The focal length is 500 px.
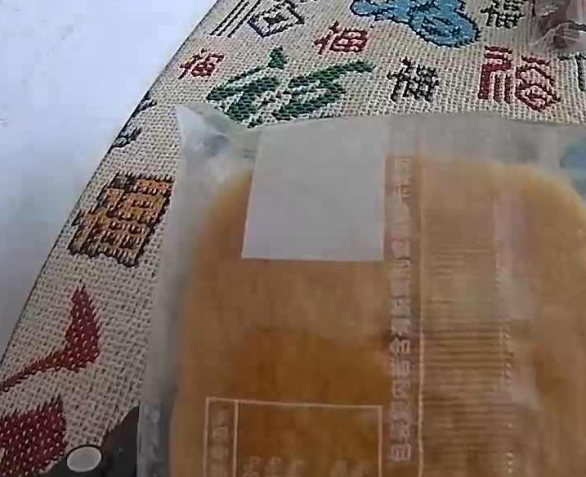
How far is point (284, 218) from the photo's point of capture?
0.276ft

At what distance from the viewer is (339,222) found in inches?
3.22

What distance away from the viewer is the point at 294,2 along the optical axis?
22.7 centimetres

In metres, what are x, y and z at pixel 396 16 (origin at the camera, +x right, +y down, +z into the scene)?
(0.044, -0.099, 0.207)

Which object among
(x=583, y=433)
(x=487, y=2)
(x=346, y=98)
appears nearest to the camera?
(x=583, y=433)

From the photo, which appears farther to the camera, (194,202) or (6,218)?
(6,218)

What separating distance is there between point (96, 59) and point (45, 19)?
3.1 cm

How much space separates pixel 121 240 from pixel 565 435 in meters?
0.14

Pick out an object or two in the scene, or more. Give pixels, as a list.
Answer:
- clear-wrapped golden cake [396,355]

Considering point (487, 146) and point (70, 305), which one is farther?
point (70, 305)

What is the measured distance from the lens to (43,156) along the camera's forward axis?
0.480 feet

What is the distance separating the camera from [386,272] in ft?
0.25

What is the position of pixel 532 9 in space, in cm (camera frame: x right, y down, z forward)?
(11.0, -11.1, 20.3)

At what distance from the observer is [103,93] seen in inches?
6.71

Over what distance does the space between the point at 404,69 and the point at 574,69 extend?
7.1 cm

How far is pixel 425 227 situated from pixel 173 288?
4.3 centimetres

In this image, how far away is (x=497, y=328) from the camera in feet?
0.23

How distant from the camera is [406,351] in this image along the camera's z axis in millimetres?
71
